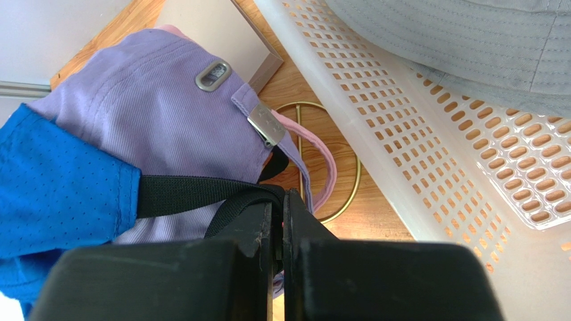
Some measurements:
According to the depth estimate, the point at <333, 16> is 25.2cm from the camera.
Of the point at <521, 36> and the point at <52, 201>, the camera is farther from the point at <521, 36>.
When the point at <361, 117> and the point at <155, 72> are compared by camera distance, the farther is the point at <361, 117>.
